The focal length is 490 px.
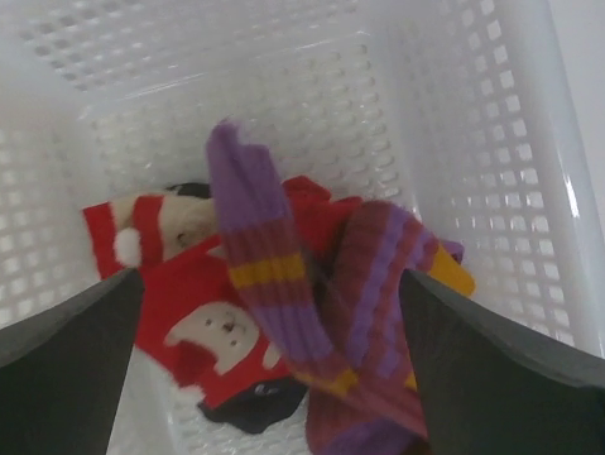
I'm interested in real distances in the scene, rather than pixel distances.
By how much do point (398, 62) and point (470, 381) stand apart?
0.227m

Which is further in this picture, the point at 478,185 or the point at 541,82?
the point at 478,185

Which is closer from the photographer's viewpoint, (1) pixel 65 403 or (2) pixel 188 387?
(1) pixel 65 403

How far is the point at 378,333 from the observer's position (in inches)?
9.01

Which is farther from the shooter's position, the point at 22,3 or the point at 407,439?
the point at 407,439

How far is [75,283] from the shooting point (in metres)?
0.265

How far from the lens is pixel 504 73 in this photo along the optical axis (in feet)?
0.700

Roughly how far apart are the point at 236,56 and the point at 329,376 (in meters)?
0.188

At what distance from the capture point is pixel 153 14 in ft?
0.750

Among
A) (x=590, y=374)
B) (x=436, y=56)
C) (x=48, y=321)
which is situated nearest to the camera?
(x=590, y=374)

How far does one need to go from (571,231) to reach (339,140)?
140mm

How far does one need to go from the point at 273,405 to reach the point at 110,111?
20.3 centimetres

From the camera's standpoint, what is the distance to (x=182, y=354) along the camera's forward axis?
25.7 centimetres

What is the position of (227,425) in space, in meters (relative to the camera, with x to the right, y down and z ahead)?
(-0.047, 0.127, 0.314)

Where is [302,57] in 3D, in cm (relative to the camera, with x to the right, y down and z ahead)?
(0.1, -10.4, 29.6)

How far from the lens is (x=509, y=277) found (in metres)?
0.252

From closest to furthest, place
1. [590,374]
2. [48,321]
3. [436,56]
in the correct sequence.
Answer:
1. [590,374]
2. [48,321]
3. [436,56]

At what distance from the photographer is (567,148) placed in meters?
0.201

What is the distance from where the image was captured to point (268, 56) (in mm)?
293

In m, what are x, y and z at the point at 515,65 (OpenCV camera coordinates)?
(0.087, -0.067, 0.204)

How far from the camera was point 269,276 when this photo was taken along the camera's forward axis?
20.5cm

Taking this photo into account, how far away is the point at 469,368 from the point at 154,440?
26.0 cm
